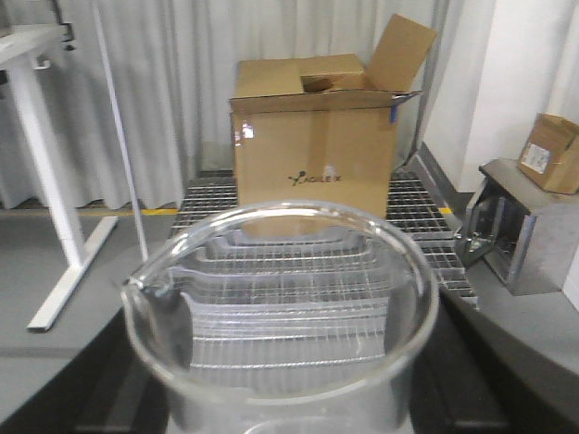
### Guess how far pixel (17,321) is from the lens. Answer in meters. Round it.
1.53m or so.

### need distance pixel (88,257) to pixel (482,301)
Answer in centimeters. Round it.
My estimate is 147cm.

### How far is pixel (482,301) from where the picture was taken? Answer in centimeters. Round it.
158cm, roughly.

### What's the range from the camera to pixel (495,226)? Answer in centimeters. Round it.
168cm, roughly.

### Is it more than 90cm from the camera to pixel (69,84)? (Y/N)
Y

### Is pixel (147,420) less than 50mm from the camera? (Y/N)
N

